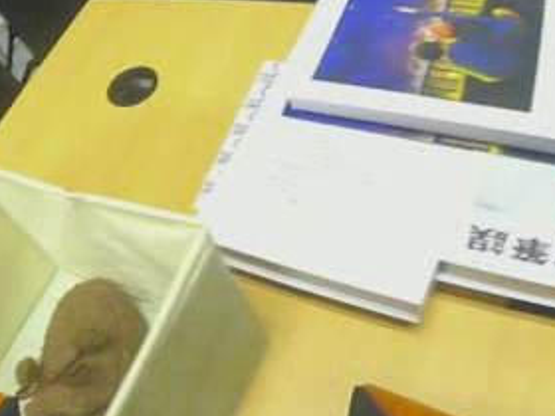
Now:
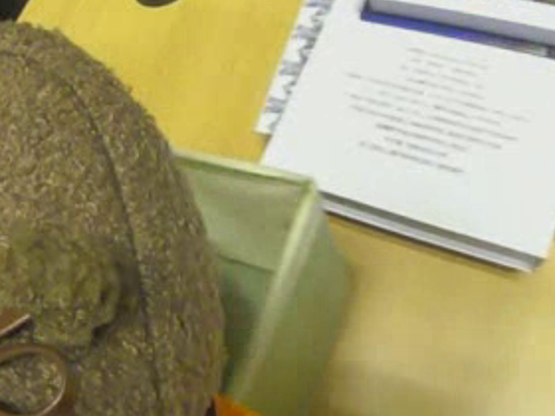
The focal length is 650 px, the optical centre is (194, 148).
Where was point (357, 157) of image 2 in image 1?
[267, 227]
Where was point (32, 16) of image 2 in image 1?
[18, 111]
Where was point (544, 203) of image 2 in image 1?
[418, 260]
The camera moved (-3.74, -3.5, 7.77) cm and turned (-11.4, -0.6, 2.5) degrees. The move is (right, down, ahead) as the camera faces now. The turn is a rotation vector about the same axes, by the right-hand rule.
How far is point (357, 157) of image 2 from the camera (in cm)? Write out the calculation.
Same point in image 1: (267, 227)
Lens distortion: too large to triangulate
Depth ≈ 34.6 cm
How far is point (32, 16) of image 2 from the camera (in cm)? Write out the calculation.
Same point in image 1: (18, 111)
Lens distortion: too large to triangulate
Depth ≈ 62.2 cm
